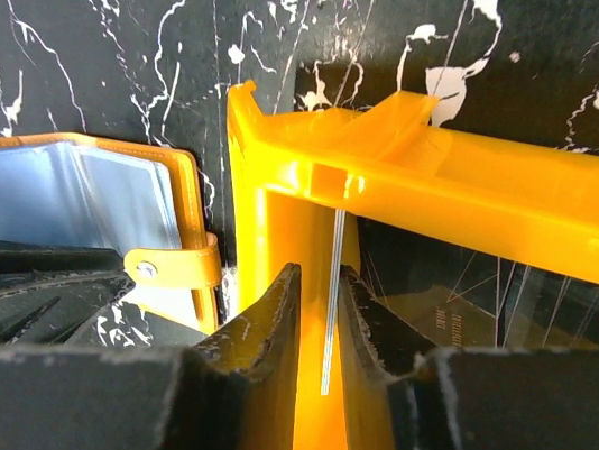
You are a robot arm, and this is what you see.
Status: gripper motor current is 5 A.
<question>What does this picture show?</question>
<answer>A dark gripper is positioned around a thin, pale, upright strip beside a yellow-orange plastic frame, with an orange-edged wallet-like item on a black surface with white marbling.</answer>
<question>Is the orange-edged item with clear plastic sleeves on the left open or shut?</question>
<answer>It is open.</answer>
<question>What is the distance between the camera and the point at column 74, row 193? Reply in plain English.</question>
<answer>The point at column 74, row 193 appears at a camera distance of 23.2cm.</answer>
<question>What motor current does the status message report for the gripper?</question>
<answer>5 A</answer>
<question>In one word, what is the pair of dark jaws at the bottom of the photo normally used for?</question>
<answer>Gripping</answer>
